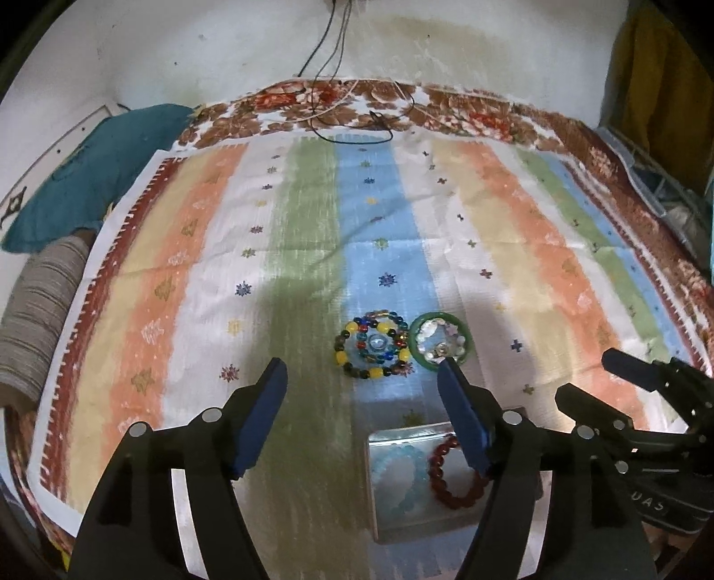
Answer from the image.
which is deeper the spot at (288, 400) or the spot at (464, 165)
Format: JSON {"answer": "spot at (464, 165)"}
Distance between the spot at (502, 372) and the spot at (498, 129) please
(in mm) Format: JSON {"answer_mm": 778}
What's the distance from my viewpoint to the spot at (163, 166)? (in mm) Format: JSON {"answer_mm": 526}
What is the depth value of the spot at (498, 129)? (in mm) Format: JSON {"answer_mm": 672}
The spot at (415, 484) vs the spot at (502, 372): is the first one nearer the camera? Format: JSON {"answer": true}
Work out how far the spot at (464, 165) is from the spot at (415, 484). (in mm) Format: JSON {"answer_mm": 596}
